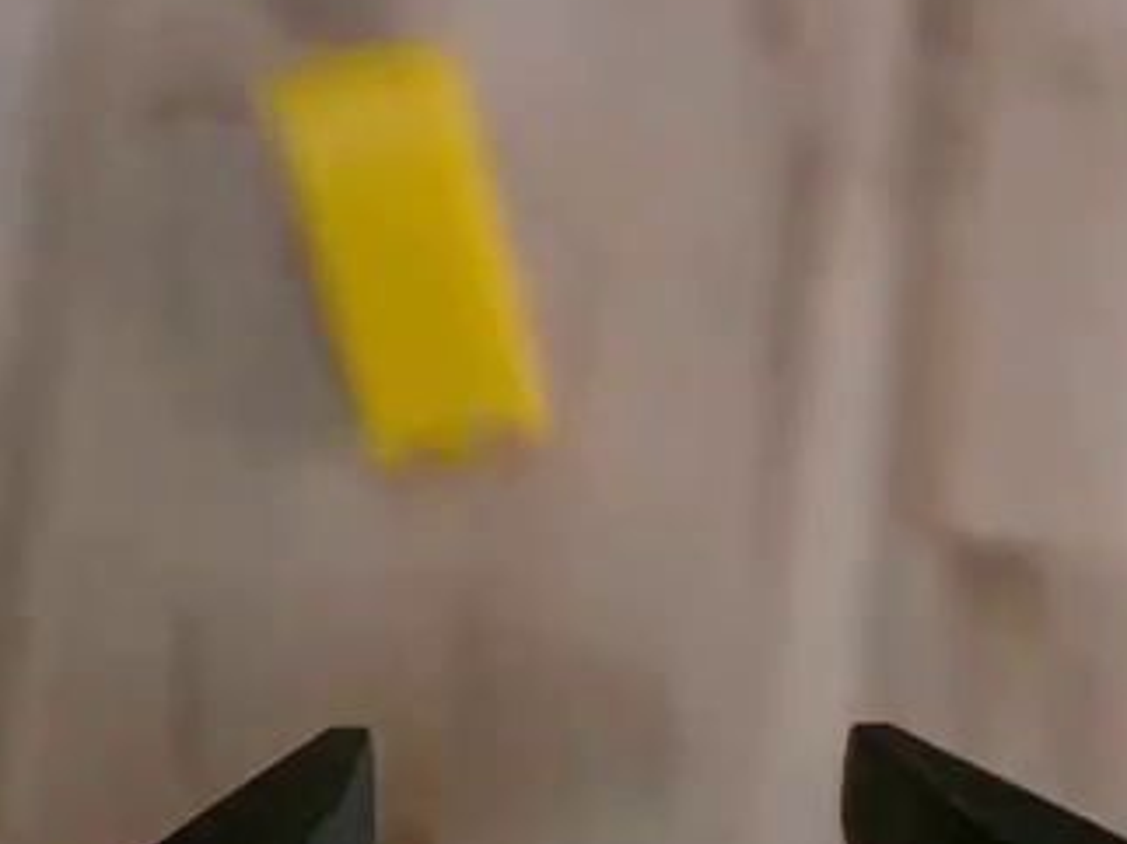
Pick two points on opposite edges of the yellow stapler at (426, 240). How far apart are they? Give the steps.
Real size ~ 1.9 cm
Opposite edges: (309, 275), (504, 218)
Apparent size = sqrt((504 - 309)**2 + (275 - 218)**2) = 203 px
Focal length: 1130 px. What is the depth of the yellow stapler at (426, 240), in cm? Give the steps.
Depth = focal length * real size / apparent size = 1130 * 1.9 / 203 = 10.6 cm
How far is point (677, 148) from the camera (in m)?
0.130
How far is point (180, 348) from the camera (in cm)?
12.2
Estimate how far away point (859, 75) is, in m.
0.133
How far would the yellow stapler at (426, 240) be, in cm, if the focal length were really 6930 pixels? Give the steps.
Depth = focal length * real size / apparent size = 6930 * 1.9 / 203 = 64.9 cm
